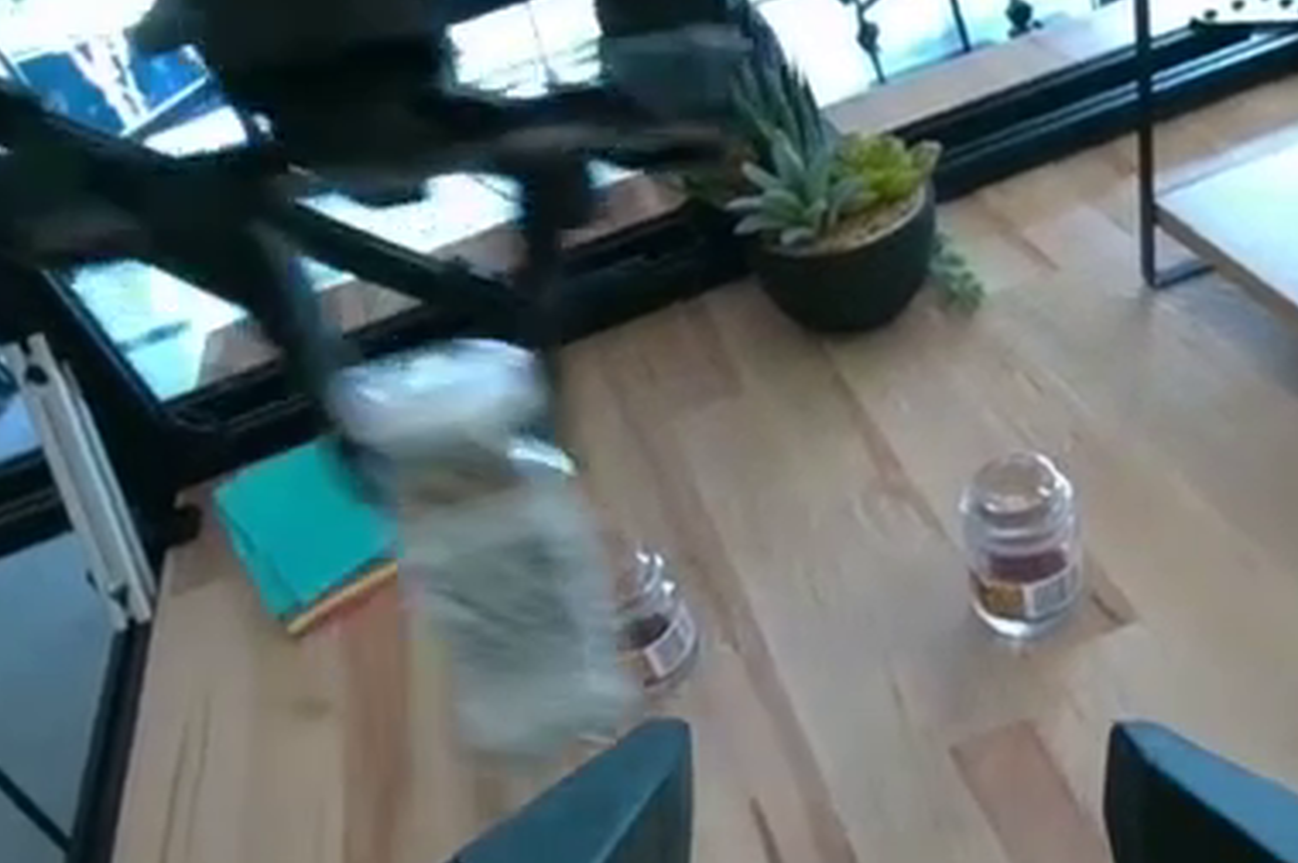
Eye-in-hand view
which way does the white-lidded jar at (433, 405) need to move to get to the dark-lidded spice jar at (1022, 501)? left or right?
right
Does the dark-lidded spice jar at (1022, 501) span less than 0.66 inches in width? (Y/N)
N
To bring the dark pot at (844, 292) to the white-lidded jar at (433, 405), should the robot move it toward the left or the right side of the image?
left
quick one: in the image, would the dark pot at (844, 292) go down or up to get to the dark-lidded spice jar at (1022, 501)?
down
Thinking about the white-lidded jar at (433, 405), would the dark pot at (844, 292) need to go farther away from the camera or closer to the camera to end up in the same spot?
closer
